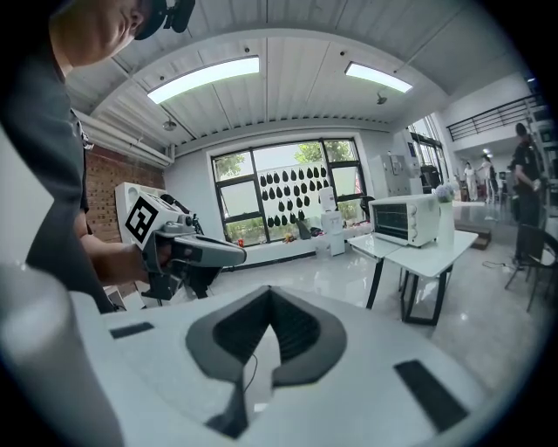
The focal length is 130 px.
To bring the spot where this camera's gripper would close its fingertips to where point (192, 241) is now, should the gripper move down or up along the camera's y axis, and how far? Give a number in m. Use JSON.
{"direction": "up", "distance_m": 0.026}

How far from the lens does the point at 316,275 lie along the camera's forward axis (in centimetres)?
195.6

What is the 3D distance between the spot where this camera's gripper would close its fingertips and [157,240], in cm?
16.4

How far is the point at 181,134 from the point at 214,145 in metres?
0.724

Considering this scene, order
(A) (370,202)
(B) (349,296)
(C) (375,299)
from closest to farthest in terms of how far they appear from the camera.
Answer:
(A) (370,202)
(C) (375,299)
(B) (349,296)

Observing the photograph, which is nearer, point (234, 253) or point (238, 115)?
point (234, 253)

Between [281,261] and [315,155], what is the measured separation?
102.76 inches

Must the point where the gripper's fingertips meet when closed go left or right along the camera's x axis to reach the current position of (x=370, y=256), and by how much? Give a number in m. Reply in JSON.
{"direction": "right", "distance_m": 0.575}

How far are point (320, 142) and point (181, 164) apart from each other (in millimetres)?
3300

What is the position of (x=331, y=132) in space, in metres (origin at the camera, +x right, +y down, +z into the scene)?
(1.371, -2.102, 2.556)

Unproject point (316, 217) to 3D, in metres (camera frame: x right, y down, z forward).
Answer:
(1.062, -0.121, 3.070)

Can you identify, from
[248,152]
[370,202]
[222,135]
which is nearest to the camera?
[370,202]

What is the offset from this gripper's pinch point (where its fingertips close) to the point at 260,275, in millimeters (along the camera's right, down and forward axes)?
(-230, 948, 2298)

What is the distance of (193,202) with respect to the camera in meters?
2.582

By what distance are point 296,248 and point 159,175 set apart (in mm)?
3434

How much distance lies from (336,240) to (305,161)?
1.938m

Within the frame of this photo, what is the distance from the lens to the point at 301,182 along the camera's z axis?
2986 millimetres

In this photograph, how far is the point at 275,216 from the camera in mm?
3039

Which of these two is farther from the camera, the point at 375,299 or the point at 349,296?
the point at 349,296

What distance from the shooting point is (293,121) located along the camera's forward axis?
241.0 centimetres

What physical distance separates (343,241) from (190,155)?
371.5cm

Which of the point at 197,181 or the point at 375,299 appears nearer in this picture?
the point at 375,299

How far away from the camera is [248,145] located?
2.667 meters

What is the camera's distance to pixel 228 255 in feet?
0.603

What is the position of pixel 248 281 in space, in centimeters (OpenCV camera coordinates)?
(-44.5, 106.3, 225.1)

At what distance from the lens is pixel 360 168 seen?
2.857 meters

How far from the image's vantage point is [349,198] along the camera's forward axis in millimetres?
2968
